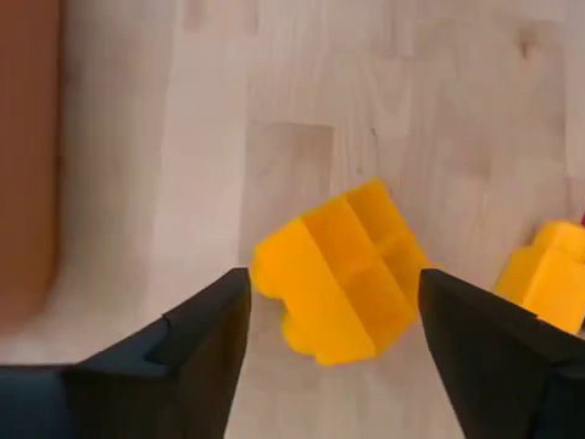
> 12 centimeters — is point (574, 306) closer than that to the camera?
no
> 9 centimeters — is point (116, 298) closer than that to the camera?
no
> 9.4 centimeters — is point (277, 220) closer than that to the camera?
no
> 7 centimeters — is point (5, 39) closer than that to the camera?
no
